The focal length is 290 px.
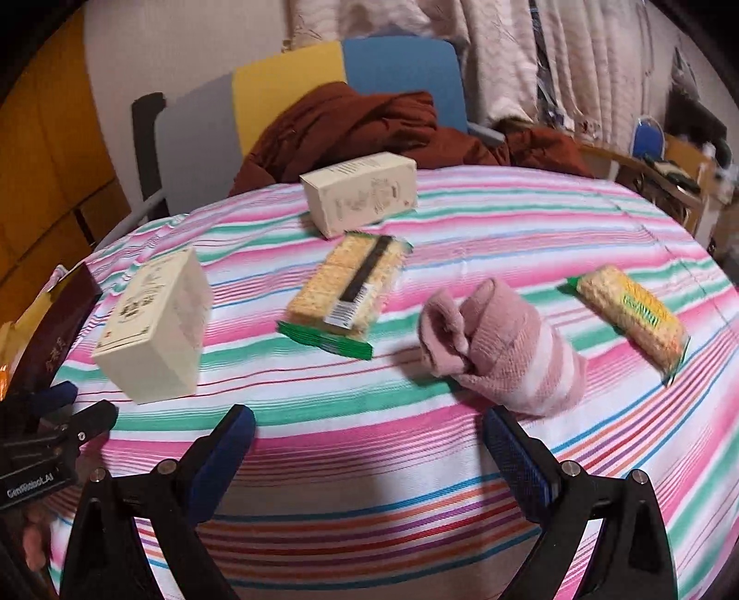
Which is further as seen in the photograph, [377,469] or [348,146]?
[348,146]

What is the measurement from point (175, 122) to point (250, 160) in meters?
0.719

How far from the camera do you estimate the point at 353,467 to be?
4.18 inches

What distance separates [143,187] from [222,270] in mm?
1163

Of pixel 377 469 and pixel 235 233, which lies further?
pixel 235 233

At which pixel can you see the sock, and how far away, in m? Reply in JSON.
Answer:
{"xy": [503, 350], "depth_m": 0.101}

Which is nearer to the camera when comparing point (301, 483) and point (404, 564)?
point (404, 564)

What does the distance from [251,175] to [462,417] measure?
1.564 ft

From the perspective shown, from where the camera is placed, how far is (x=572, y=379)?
0.092 meters

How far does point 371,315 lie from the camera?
155mm

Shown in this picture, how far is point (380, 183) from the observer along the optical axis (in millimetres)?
225

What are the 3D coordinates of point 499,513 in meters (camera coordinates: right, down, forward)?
(0.050, 0.073, 0.083)

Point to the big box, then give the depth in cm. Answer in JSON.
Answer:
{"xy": [154, 330], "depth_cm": 10.9}

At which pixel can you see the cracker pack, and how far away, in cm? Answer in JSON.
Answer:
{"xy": [349, 295], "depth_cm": 15.9}

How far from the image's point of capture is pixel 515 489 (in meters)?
0.075

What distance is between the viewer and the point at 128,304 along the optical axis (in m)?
0.126

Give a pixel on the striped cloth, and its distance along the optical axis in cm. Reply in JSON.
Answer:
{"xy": [369, 466], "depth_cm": 10.6}

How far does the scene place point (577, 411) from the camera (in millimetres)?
106

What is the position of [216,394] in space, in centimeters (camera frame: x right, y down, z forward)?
(-8.3, 3.9, 13.6)

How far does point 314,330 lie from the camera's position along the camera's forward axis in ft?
0.496

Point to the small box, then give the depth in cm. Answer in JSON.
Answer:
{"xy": [360, 194], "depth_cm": 22.3}

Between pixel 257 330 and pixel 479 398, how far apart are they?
134 mm
